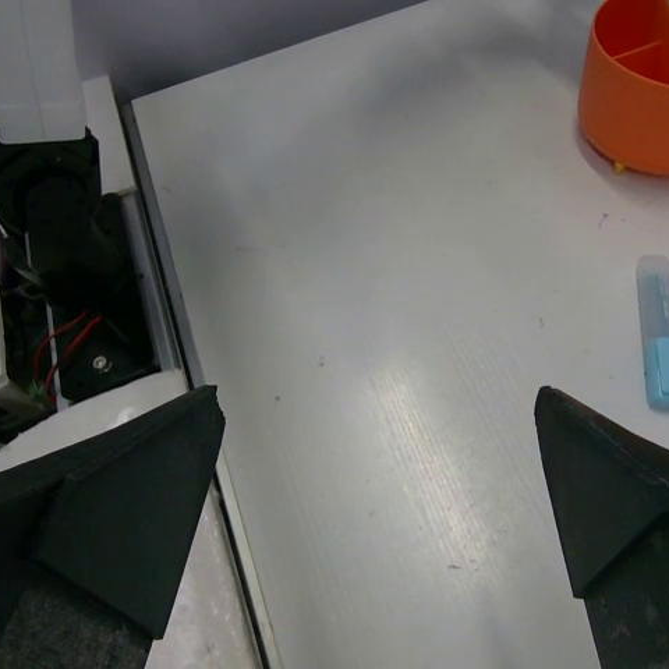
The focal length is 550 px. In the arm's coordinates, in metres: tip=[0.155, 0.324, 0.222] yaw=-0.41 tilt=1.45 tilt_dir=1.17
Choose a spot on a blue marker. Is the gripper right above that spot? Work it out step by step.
Blue marker: at (659, 326)
Spot straight below the gripper: (425, 554)
Offset right in the picture ≈ 0.163 m
Offset up in the picture ≈ 0.141 m
Picture right, in the arm's axes = (cos(yaw), sin(yaw)) = (cos(-0.41), sin(-0.41)) = (0.917, -0.399)
Picture up, in the arm's axes = (-sin(yaw), cos(yaw)) = (0.399, 0.917)
Move = offset right × picture right + offset up × picture up = 0.163 × (0.917, -0.399) + 0.141 × (0.399, 0.917) = (0.206, 0.064) m
Goal = tip + move = (0.155, 0.324) + (0.206, 0.064) = (0.361, 0.388) m
Distance to move = √(0.206² + 0.064²) = 0.216 m
Lined up (within 0.02 m)? 0.216 ≥ 0.02, so no
